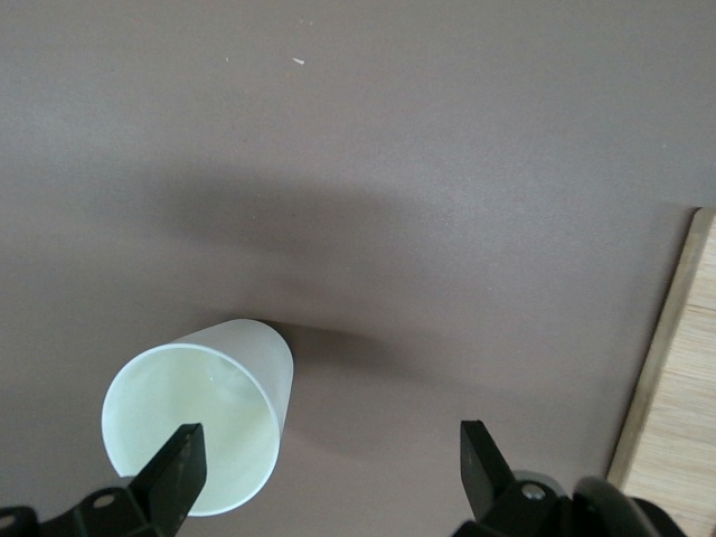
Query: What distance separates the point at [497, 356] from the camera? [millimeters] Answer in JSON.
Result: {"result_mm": 246}
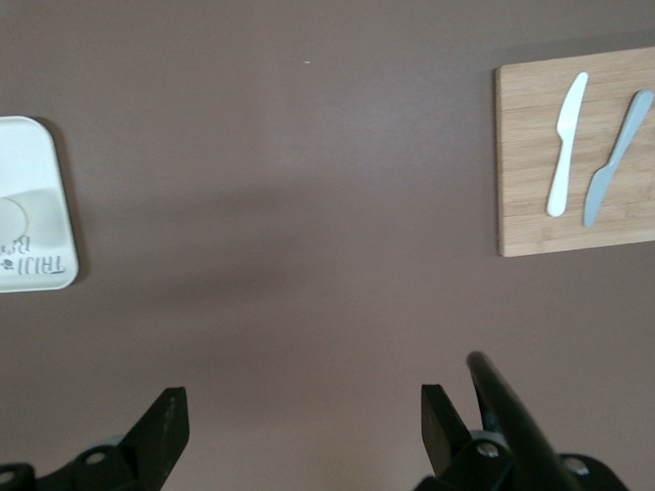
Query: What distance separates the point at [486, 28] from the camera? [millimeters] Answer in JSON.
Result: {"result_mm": 467}
